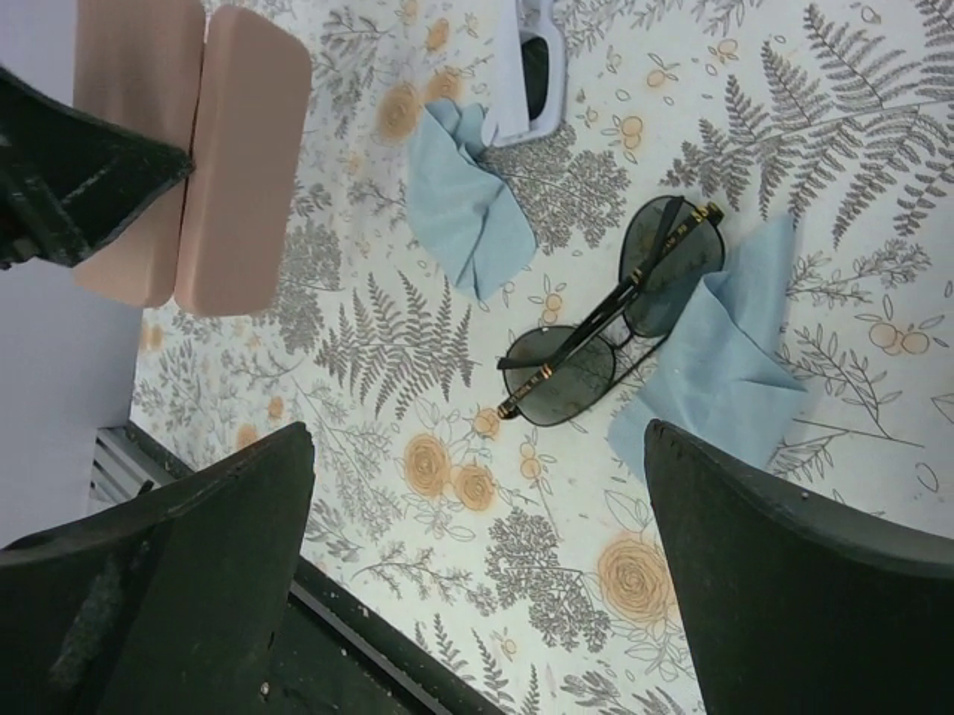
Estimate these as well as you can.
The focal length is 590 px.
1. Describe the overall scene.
A camera looks down at a surface covered in a white floral and fern pattern, with a pair of dark-lensed glasses and light blue cloths lying on it. A white object with a dark oval opening is near the top, and a peach-coloured object is at the upper left. Dark gripper parts show at the edges of the view.
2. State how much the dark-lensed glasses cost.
I can't tell the price of the glasses from the photo.
3. Tell me whether the light blue cloth near [716, 358] sits left of the fingers.
no
4. How far forward of the tool tip is the point near [200, 149], along the tool axis, in centimetres?
19.4 cm
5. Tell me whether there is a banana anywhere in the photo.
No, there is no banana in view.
6. right of the claw: the point near [200, 149]?
no
